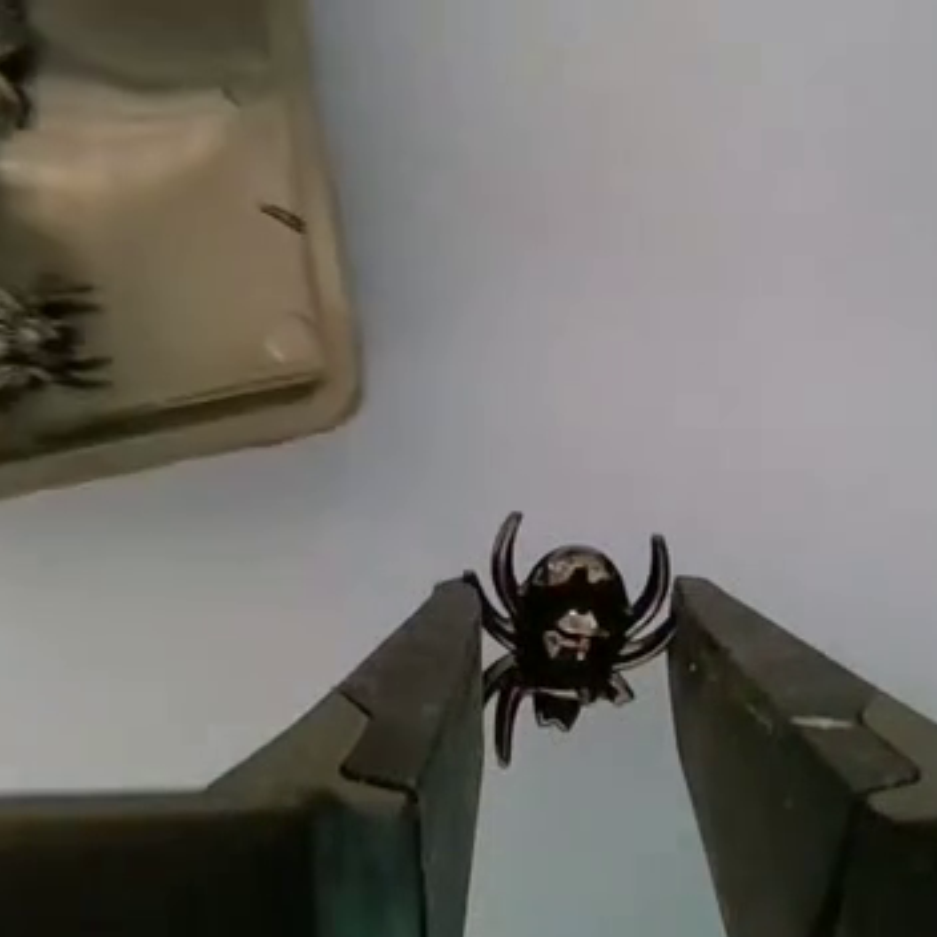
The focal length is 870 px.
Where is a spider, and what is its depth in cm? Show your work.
Position in the image: (17, 334)
Edges: (18, 296), (18, 395)
Size in pixels = 395 − 296 = 99 px
Real size ≈ 2.0 cm
Depth = focal length × real size / size in pixels = 870 × 2.0 / 99 = 17.6 cm
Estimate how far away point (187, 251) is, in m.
0.174
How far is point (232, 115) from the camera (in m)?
0.172
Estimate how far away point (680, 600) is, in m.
0.100
